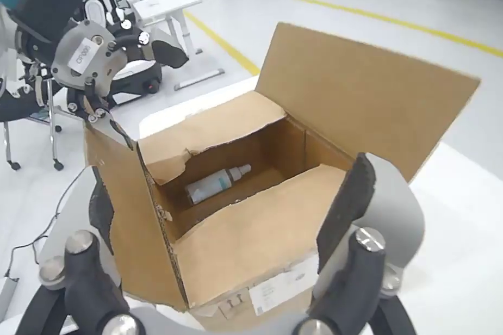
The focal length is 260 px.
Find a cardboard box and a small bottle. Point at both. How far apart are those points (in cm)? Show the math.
Cardboard box: pixel (327, 100), depth: about 34.7 cm
Small bottle: pixel (221, 180), depth: about 49.9 cm
Gap in the image plane: about 18.8 cm
Depth gap = 49.9 - 34.7 = 15.2 cm
Total distance = sqrt(gap in the image plane^2 + depth gap^2) = sqrt(18.8^2 + 15.2^2) = 24.2 cm
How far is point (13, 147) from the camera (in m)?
2.157
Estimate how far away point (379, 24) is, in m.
2.324
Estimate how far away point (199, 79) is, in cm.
231.3
